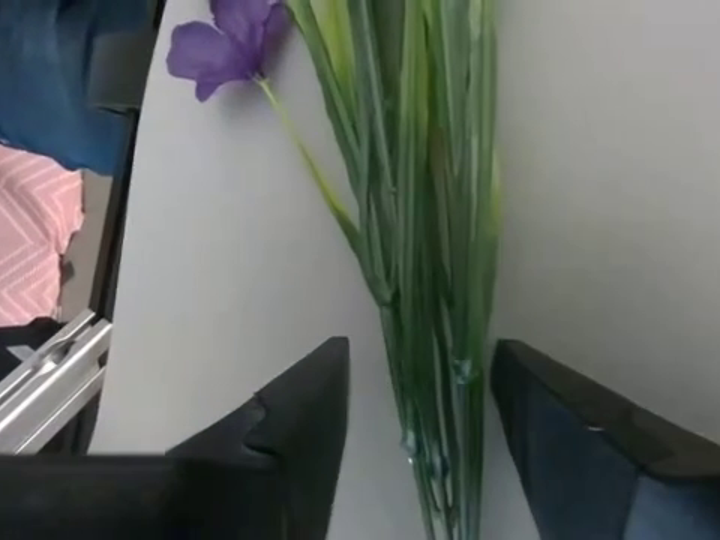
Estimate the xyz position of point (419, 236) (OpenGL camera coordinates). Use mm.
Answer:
(13, 7, -107)

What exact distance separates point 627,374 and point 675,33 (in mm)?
67

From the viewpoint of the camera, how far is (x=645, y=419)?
6.6 centimetres

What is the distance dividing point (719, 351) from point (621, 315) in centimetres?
1.8

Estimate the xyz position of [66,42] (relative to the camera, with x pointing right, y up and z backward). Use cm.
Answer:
(-25.3, 19.7, -43.0)

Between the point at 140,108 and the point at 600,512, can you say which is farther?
the point at 140,108

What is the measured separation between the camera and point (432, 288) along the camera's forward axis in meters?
0.109

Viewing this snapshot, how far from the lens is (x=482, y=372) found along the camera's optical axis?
0.357 feet

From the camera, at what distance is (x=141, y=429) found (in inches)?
7.08

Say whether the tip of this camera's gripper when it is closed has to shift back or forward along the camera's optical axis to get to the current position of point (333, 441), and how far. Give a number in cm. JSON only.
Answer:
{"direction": "back", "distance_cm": 2.3}

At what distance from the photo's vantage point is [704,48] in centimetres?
8.8

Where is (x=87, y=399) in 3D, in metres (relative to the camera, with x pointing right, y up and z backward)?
(-0.109, -0.052, -0.199)

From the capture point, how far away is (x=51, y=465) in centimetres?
3.6

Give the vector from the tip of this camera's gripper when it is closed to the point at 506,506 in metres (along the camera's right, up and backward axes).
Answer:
(0.018, -0.035, 0.000)

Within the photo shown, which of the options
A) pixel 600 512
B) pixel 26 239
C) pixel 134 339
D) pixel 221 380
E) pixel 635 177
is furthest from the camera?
pixel 26 239

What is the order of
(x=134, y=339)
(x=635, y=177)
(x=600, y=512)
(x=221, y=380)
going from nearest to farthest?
(x=600, y=512) < (x=635, y=177) < (x=221, y=380) < (x=134, y=339)

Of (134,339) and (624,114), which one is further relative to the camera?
(134,339)

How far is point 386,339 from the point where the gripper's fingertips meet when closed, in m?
0.011

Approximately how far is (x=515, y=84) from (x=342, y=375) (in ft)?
0.234

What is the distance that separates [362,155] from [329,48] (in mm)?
28

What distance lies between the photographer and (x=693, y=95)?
0.291 feet

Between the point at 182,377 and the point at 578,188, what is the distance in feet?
0.449

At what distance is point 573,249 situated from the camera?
10.1 centimetres

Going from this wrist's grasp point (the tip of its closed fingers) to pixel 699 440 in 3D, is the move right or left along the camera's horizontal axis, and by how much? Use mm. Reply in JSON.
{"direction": "right", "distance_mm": 29}

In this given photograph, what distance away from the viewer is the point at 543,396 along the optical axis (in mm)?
81

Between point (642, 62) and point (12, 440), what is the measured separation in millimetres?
237

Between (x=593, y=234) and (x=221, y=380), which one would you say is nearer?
(x=593, y=234)
